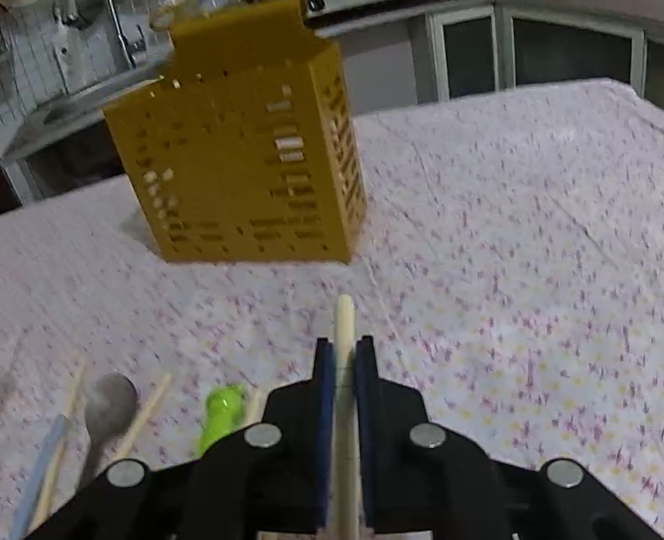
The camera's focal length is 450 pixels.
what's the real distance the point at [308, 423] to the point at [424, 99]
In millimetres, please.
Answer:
Best guess: 1421 millimetres.
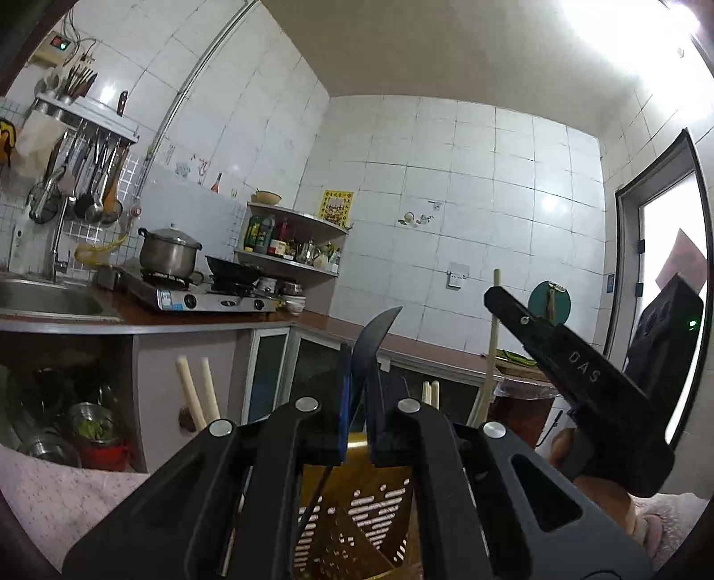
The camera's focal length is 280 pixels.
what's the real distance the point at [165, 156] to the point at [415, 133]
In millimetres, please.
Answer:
Best guess: 1788 millimetres.
